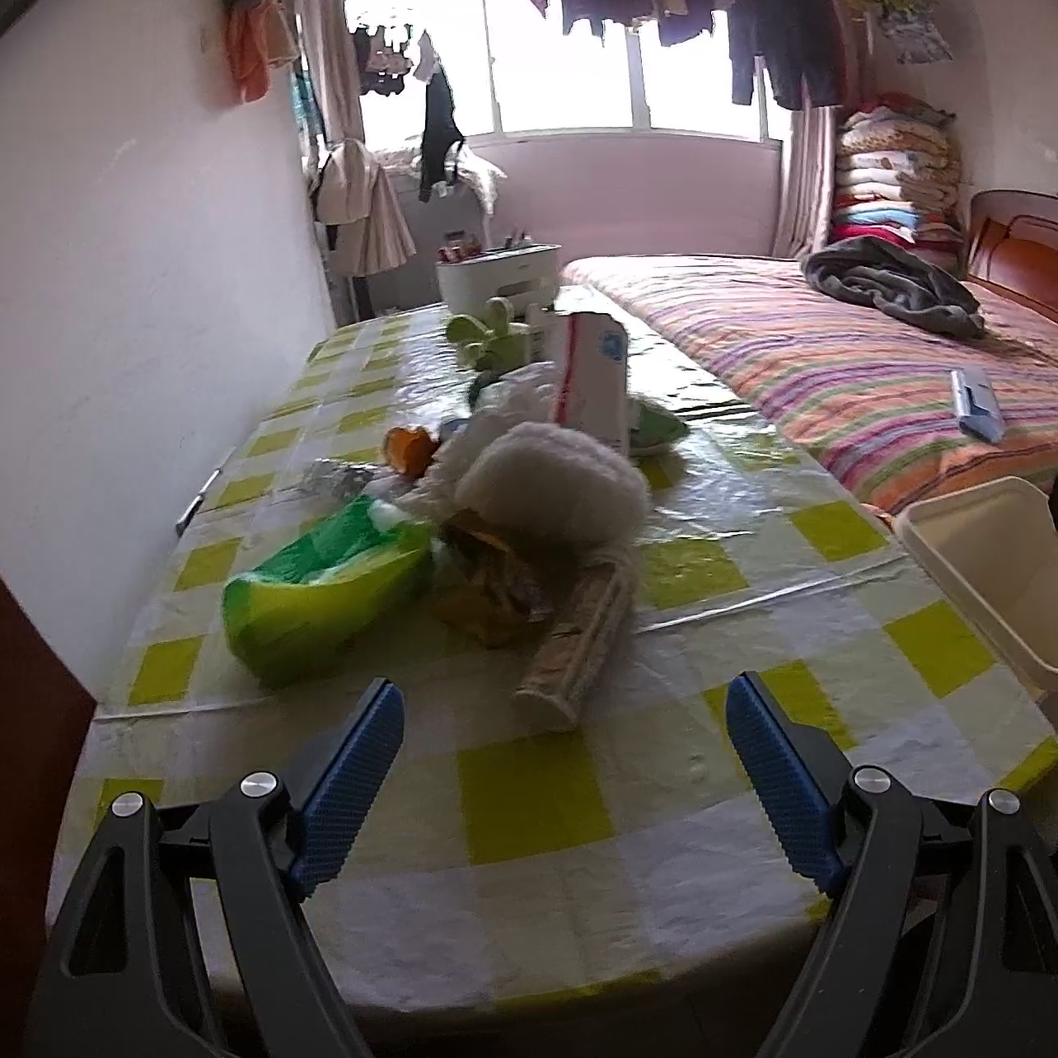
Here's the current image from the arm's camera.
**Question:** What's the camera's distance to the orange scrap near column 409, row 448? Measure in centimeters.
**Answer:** 37.3

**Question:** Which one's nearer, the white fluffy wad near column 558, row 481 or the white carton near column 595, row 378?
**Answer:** white fluffy wad

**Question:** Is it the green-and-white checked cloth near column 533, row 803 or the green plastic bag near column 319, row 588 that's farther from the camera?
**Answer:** green plastic bag

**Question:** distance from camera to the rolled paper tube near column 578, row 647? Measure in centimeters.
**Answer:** 21.2

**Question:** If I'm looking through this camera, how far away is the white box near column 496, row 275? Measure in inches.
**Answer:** 28.5

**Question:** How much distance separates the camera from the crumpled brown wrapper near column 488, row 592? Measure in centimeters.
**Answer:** 23.0

